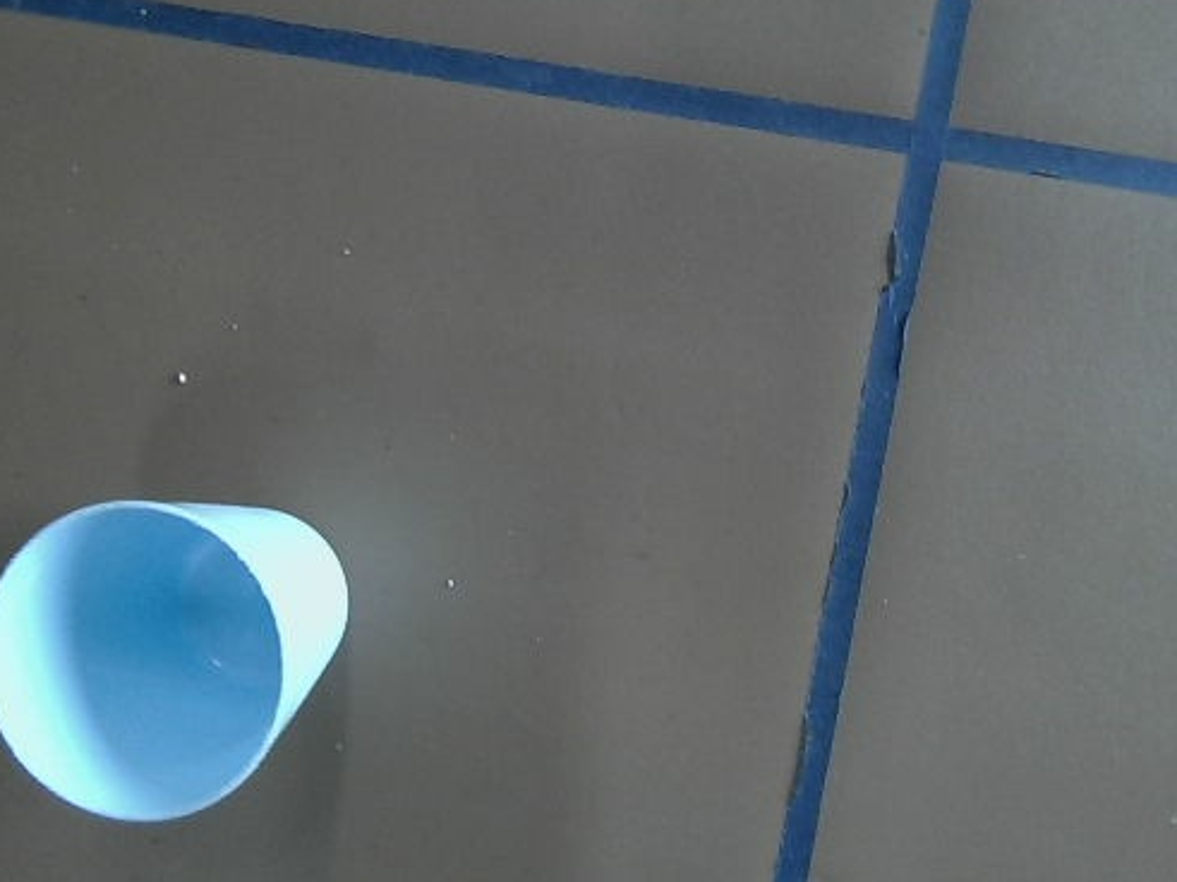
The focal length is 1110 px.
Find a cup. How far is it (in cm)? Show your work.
Pixel: (159, 636)
Endpoints: (156, 819), (169, 505)
Size in the image = √((169 − 156)² + (819 − 505)²) = 314 px
Real size ≈ 8.6 cm
Distance from the camera = focal length × real size ÷ size in the image = 1110 × 8.6 ÷ 314 = 30.4 cm
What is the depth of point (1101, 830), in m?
0.338
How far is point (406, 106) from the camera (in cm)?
34.4
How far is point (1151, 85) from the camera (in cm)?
33.0
